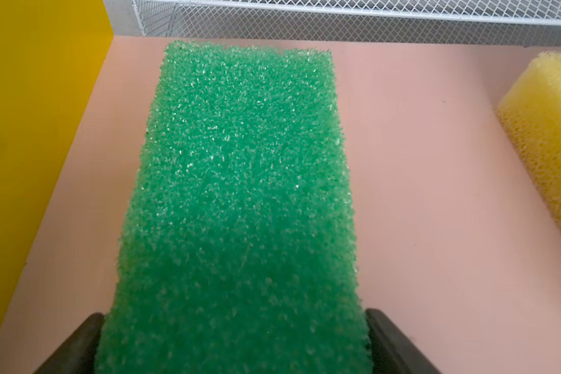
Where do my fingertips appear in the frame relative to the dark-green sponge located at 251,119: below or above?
Below
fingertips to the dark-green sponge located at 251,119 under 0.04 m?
No
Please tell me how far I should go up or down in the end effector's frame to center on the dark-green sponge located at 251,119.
0.045 m up
